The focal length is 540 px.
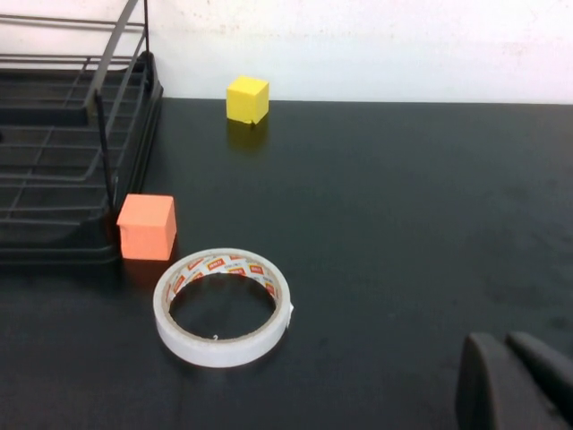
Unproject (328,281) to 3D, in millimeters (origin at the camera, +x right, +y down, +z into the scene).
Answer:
(34, 43, 423)

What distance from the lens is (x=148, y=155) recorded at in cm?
53.7

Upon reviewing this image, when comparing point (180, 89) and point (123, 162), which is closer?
point (123, 162)

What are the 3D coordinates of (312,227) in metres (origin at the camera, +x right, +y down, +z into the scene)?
(0.024, 0.001, 0.472)

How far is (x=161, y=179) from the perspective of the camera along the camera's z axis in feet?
1.670

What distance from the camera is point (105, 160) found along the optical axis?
1.302 feet

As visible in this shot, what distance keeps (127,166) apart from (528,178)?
40.3 centimetres

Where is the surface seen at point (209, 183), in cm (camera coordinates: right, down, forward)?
(-7.1, -4.1, 51.1)

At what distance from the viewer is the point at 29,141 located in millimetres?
519

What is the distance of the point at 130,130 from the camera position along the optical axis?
1.672 feet

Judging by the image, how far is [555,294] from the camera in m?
0.438

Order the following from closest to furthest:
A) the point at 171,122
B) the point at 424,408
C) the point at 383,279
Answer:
the point at 424,408
the point at 383,279
the point at 171,122

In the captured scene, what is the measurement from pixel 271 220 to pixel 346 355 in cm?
14.9

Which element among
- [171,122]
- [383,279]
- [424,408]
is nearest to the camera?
[424,408]

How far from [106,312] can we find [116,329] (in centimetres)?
1.8

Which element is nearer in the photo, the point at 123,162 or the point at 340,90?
the point at 123,162

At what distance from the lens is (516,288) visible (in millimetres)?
438

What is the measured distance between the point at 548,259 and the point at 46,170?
445mm

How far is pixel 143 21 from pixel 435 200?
14.58 inches

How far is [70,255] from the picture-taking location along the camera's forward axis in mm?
411

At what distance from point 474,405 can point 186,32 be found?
0.586m

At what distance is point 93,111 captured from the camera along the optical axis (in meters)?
0.357

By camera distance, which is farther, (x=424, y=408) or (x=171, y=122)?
(x=171, y=122)
